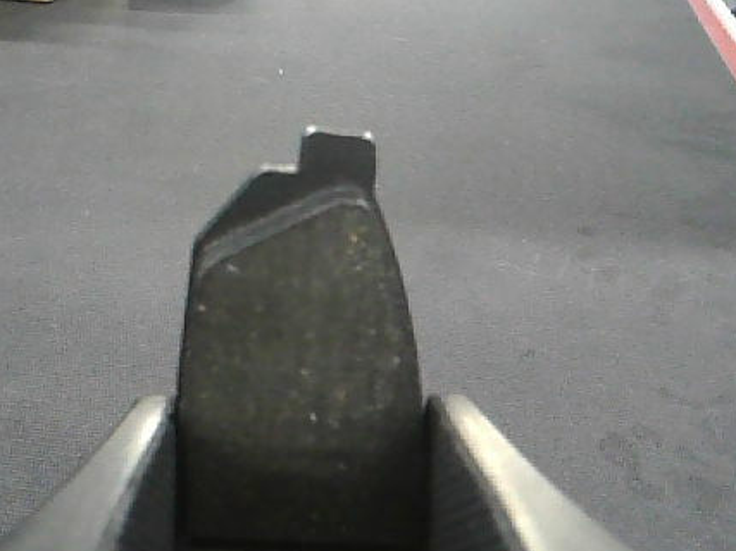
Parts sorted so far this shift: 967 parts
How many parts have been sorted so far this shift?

967 parts have been sorted so far this shift.

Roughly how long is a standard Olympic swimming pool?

50 metres

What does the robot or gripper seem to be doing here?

It seems to be holding a dark object between its jaws, perhaps to pick it up or move it.

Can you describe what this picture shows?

A dark, worn-looking object with a notched top sits between two gripper jaws above a grey textured surface, with a red and white strip in the top right corner.

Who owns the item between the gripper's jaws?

I can't tell from the photo who owns it.

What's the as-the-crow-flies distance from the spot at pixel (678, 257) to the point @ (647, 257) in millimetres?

22

